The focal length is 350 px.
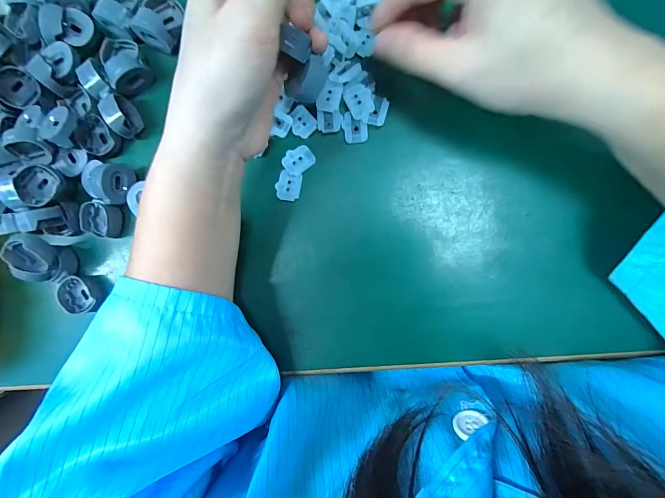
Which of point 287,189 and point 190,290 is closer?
point 190,290

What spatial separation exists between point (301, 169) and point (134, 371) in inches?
6.25

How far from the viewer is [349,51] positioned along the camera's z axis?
23.9cm

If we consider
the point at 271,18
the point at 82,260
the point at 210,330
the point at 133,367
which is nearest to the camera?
the point at 271,18

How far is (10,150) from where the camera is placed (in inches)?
9.74

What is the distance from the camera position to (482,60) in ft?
0.559

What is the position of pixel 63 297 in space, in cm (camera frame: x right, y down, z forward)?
(-20.0, 3.6, 26.1)

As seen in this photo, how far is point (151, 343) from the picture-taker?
181 millimetres

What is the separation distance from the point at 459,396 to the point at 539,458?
4.9 cm

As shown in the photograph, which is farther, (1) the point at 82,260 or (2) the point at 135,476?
(1) the point at 82,260

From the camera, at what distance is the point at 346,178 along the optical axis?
26.3 cm

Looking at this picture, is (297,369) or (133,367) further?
(297,369)

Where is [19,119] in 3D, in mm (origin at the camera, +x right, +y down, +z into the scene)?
(-229, -95, 257)

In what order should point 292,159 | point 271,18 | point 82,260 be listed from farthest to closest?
point 82,260
point 292,159
point 271,18

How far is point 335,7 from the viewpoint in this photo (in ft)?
0.778

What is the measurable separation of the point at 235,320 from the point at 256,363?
0.107 ft

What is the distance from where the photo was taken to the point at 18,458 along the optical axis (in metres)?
0.168

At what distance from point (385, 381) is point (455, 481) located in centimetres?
10.2

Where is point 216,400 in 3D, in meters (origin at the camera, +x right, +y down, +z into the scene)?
(-0.071, 0.093, 0.215)

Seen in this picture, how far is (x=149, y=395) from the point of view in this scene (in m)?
0.190

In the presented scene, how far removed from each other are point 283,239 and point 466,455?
0.566ft

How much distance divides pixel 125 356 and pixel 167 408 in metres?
0.042

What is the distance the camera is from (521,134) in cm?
22.7
